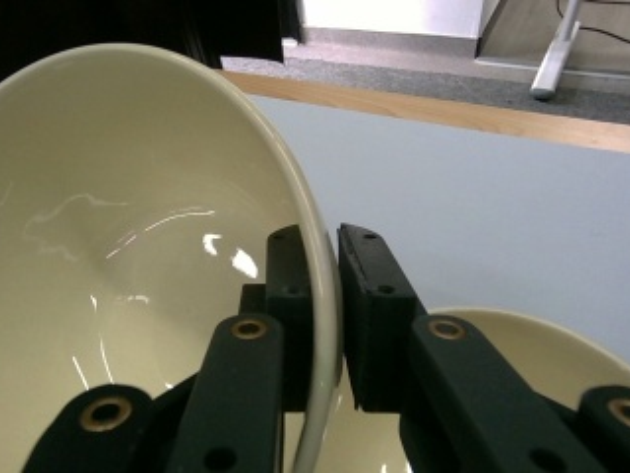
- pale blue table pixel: [506, 198]
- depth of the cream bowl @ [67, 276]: 18 cm
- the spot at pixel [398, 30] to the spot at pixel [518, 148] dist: 165 cm
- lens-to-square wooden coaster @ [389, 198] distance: no square wooden coaster in view
